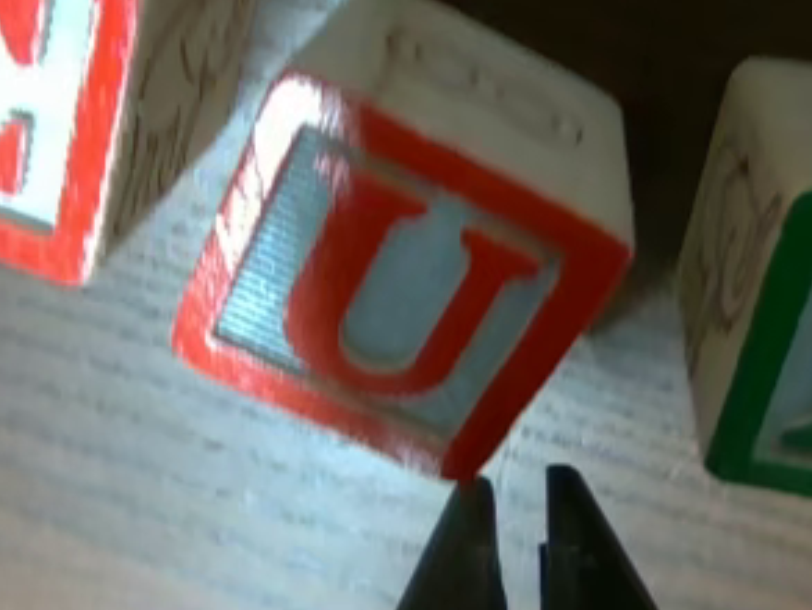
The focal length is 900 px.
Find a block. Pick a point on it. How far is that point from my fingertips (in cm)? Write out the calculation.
Where the fingertips would meet: at (493, 550), depth ≈ 9.5 cm
Block: at (422, 250), depth ≈ 7.0 cm
Forward = object depth − fingertip depth = 7.0 − 9.5 = -2.5 cm
Right of the fingertips ≈ -0.5 cm
Down from the fingertips ≈ -3.2 cm
Straight-line distance = √(forward² + right² + down²) = √((-2.5)² + (-0.5)² + (-3.2)²) = 4.1 cm
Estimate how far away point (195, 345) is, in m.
0.076
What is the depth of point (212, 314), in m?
0.075
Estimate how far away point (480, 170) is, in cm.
6.7
